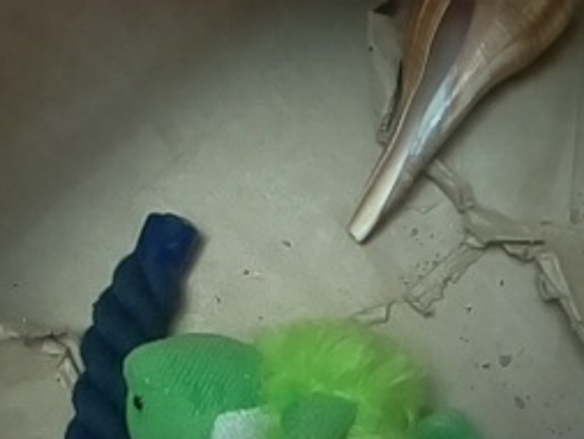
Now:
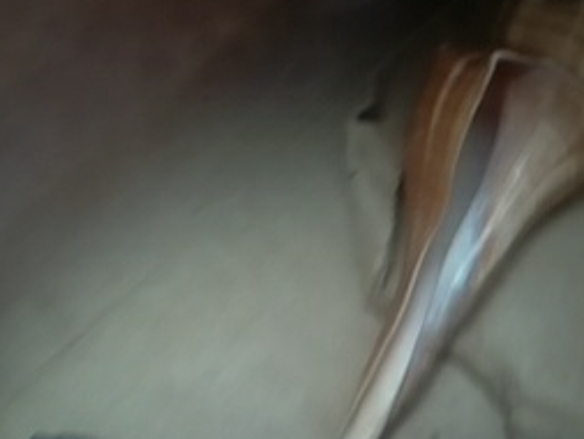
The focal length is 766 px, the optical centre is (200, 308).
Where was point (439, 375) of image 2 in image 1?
[422, 189]
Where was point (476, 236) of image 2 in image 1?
[447, 96]
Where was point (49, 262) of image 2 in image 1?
[166, 102]
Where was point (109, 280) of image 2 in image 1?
[205, 116]
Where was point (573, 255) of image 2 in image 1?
[526, 113]
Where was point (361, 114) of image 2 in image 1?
[377, 8]
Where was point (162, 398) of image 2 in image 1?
[236, 195]
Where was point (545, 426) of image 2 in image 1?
[490, 227]
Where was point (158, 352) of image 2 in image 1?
[234, 165]
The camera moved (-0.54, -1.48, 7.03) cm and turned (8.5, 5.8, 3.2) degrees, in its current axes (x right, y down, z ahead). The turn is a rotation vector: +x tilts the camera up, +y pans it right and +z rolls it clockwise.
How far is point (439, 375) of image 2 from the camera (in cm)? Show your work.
Match in image 1: (422, 189)
Lens distortion: small
Corrected for the turn = (422, 189) rotated by (-8.5, -5.8, -3.2) degrees = (334, 295)
Parallax in x = 334 - 439 = -105 px
Pixels from centre = 334 - 200 = 134 px
Depth = (focal length * move right - pixels from centre * move ahead) / parallax = (766 * (-0.54) - 134 * 7.03) / (-105) = (-413.64 - 942.02) / (-105) = -1355.66 / (-105) = 12.9 cm
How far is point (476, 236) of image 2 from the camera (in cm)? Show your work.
Match in image 1: (447, 96)
Lens distortion: small
Corrected for the turn = (447, 96) rotated by (-8.5, -5.8, -3.2) degrees = (349, 208)
Parallax in x = 349 - 476 = -127 px
Pixels from centre = 349 - 200 = 149 px
Depth = (focal length * move right - pixels from centre * move ahead) / parallax = (766 * (-0.54) - 149 * 7.03) / (-127) = (-413.64 - 1047.47) / (-127) = -1461.11 / (-127) = 11.5 cm
